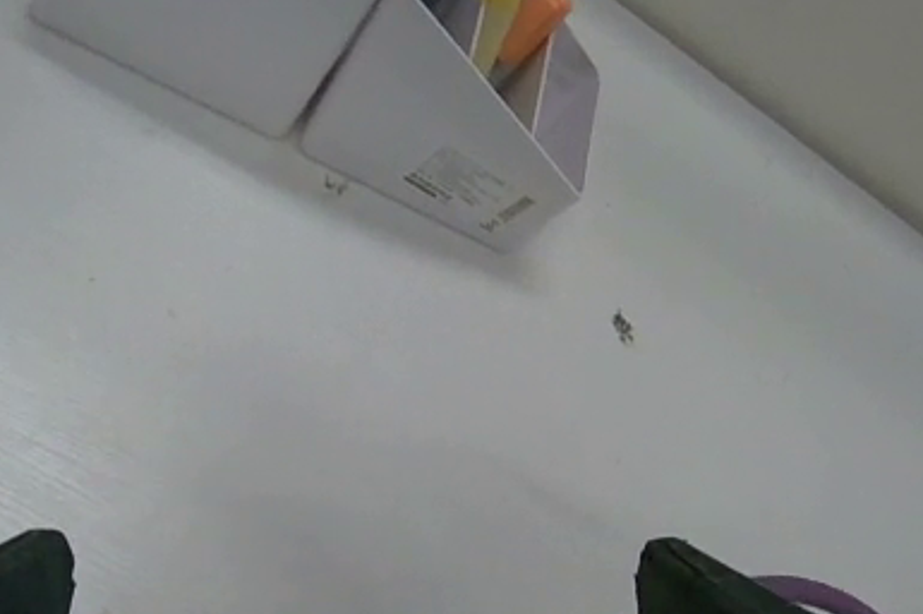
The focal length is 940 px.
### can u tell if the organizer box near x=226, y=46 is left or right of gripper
Left

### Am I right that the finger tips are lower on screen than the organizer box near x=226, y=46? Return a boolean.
True

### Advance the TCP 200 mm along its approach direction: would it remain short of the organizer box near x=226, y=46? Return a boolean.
True

